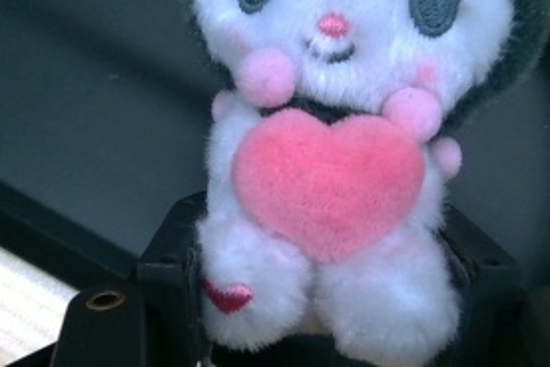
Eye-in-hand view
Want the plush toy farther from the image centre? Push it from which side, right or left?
left
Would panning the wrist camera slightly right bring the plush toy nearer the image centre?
yes
